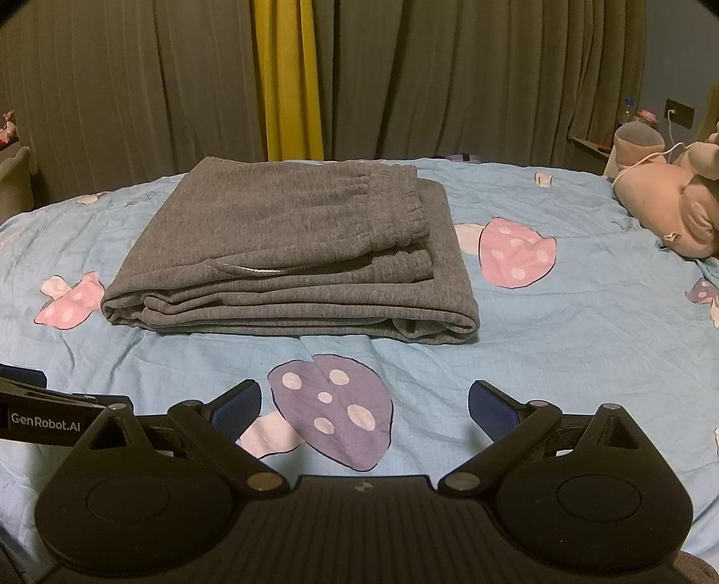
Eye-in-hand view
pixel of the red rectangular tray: Red rectangular tray not found.
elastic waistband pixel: <396, 202>
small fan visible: False.
